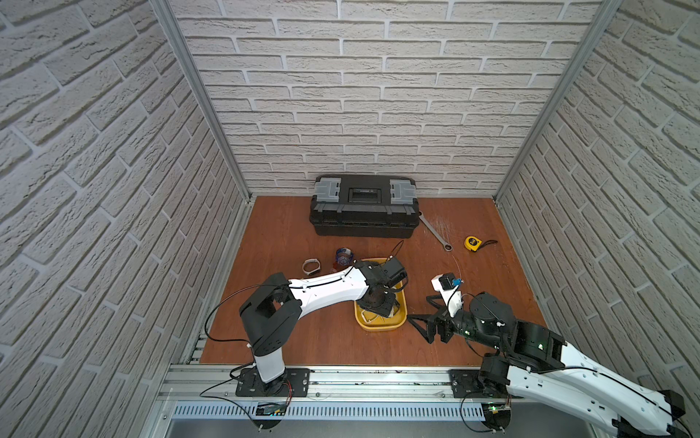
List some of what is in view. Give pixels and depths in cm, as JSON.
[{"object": "silver combination wrench", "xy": [447, 247], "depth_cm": 105.4}]
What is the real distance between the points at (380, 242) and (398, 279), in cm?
39.1
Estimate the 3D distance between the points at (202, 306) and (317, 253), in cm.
44.3
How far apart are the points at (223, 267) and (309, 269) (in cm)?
35.6
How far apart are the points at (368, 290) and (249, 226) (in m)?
0.73
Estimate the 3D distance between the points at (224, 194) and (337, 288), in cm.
78.9
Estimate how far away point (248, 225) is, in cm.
112.9
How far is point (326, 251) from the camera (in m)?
1.05
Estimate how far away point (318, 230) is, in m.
1.09
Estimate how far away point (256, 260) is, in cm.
101.2
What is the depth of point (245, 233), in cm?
110.2
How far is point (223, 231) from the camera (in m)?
1.08
